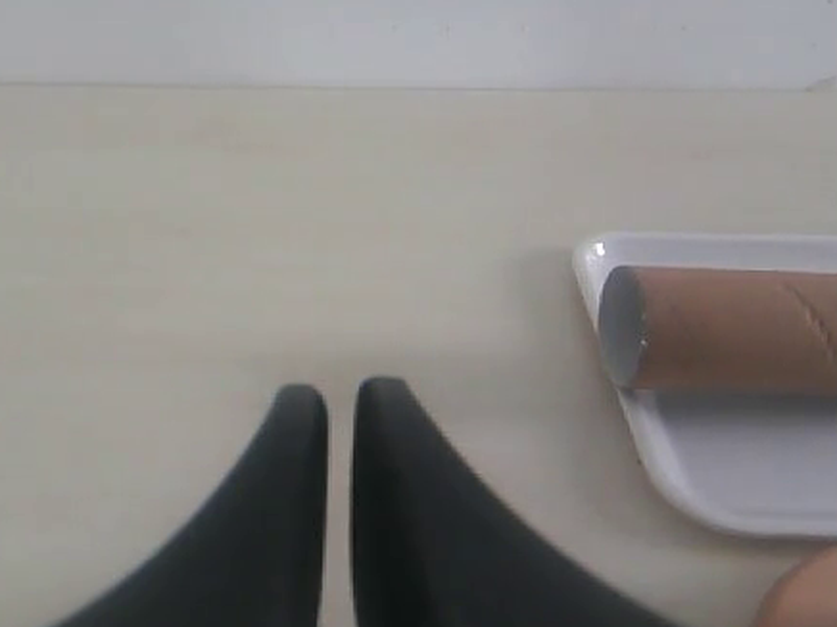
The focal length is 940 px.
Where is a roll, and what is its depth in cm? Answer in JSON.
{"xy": [793, 332], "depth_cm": 37.5}
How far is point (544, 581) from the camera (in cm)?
7.2
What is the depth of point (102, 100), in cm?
66.2
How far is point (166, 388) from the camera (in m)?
0.408
